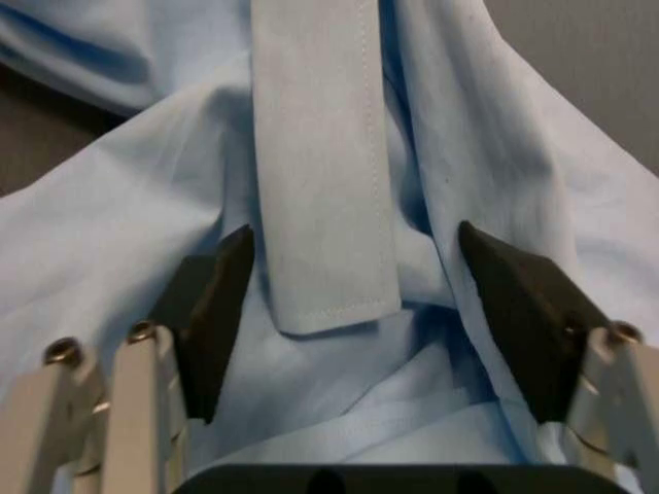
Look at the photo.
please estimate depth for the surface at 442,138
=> Around 13.6 centimetres.
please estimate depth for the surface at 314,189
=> Around 12.7 centimetres.
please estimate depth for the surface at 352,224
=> Around 13.0 centimetres.
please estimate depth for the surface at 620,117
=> Around 38.8 centimetres.
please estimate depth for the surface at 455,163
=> Around 13.7 centimetres.
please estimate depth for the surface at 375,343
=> Around 14.1 centimetres.
